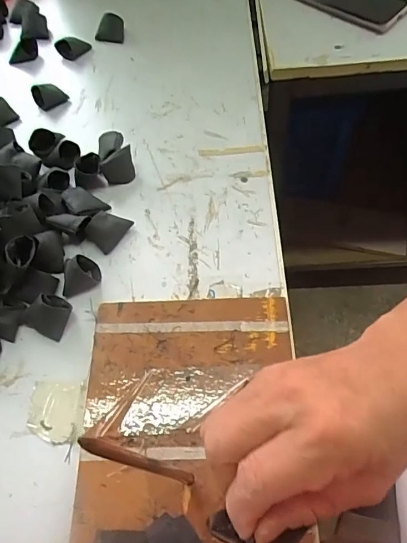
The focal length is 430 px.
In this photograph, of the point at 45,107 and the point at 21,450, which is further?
the point at 45,107

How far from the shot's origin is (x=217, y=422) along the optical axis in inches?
7.59

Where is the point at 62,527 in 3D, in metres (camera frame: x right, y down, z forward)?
(-0.108, 0.197, 0.333)

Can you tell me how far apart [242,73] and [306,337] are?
78.4 centimetres

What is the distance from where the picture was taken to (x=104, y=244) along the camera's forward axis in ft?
1.49

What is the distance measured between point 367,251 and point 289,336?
2.557ft

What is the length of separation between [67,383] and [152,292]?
0.380 feet

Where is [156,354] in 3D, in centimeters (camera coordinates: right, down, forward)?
(-4.2, 7.4, 38.8)

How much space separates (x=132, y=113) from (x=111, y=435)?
0.39m

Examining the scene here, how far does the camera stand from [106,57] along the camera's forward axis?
61.8cm

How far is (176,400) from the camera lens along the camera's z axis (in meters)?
0.37

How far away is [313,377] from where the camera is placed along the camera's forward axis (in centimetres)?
18.4

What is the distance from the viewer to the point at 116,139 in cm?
49.5

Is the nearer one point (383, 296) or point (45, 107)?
point (45, 107)

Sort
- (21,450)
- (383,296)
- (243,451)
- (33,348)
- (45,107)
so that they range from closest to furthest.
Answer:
(243,451)
(21,450)
(33,348)
(45,107)
(383,296)

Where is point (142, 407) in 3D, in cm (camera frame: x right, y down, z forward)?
(-5.2, 11.5, 36.5)

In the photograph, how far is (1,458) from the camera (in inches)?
14.40

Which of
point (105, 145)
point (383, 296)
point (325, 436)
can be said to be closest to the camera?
point (325, 436)

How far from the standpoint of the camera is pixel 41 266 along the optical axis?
16.96 inches

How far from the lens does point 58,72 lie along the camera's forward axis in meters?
0.63

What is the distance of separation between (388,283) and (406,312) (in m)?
1.08

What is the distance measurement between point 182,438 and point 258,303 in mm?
136

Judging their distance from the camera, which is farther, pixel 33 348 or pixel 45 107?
pixel 45 107
